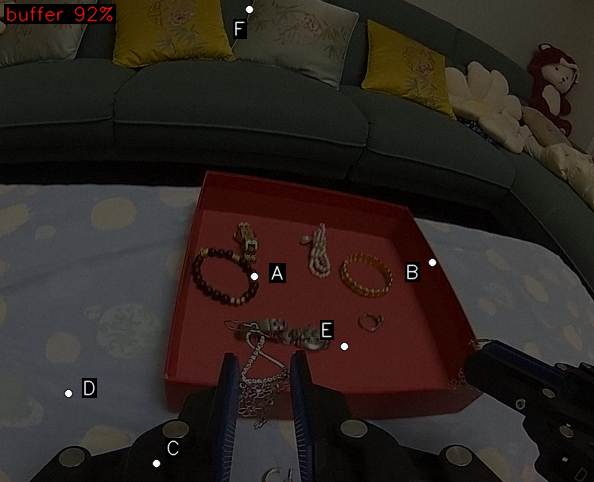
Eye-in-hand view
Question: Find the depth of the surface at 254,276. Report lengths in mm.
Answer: approx. 304 mm

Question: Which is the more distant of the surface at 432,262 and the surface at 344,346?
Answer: the surface at 432,262

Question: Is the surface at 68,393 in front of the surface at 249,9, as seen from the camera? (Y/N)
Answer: Y

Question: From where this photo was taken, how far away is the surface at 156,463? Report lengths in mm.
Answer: approx. 58 mm

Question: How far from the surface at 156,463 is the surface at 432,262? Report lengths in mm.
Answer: approx. 325 mm

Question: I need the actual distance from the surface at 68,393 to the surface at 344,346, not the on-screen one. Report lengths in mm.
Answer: approx. 218 mm

